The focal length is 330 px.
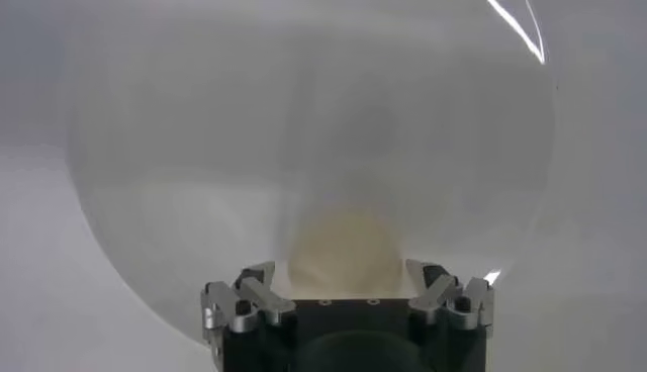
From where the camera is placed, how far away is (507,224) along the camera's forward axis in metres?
0.254

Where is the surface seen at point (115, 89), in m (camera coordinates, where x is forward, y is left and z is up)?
(0.196, 0.125, 0.061)

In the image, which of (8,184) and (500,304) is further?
(500,304)

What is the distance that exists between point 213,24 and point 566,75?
25.4cm

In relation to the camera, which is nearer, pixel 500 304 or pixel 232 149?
pixel 232 149

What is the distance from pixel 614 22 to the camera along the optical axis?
248mm

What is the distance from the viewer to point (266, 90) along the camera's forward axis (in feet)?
0.709

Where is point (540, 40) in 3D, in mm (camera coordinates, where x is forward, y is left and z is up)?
(240, -156, 110)

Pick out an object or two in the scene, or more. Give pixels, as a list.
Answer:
- bun [344,253]

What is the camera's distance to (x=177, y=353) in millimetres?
233

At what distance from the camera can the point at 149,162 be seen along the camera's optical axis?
0.211 m

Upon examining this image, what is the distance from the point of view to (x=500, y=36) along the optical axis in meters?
0.225

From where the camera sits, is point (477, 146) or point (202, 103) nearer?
point (202, 103)

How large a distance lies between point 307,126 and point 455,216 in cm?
12.6

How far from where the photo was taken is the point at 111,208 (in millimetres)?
208

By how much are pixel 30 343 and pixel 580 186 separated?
1.367ft

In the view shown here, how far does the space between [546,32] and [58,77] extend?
33.4 cm

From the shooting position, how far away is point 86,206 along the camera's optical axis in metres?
0.207
